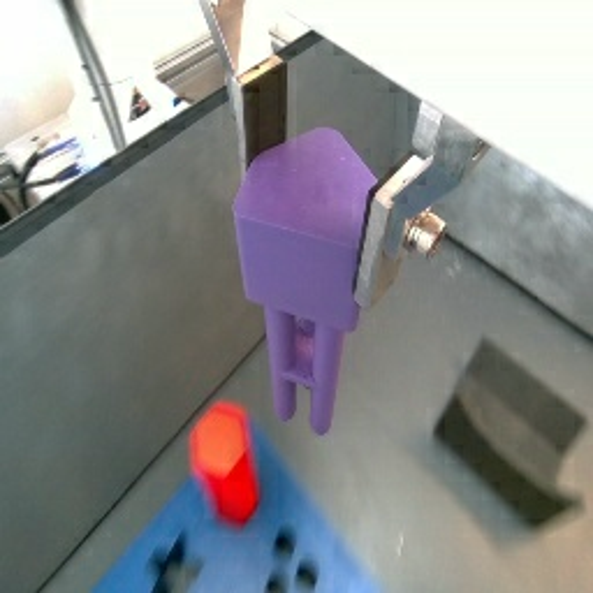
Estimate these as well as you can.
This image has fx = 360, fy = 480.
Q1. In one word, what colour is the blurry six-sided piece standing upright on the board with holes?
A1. Red

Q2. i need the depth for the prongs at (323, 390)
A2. 22.3 centimetres from the camera.

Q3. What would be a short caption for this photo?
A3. Gripper holding a purple two-pronged piece

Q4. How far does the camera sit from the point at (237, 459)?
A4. Maybe 24.6 centimetres.

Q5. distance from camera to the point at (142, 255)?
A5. Its depth is about 38.2 centimetres.

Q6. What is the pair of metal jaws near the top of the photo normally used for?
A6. They are used for gripping and holding objects.

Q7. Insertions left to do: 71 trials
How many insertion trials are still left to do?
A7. 71 trials

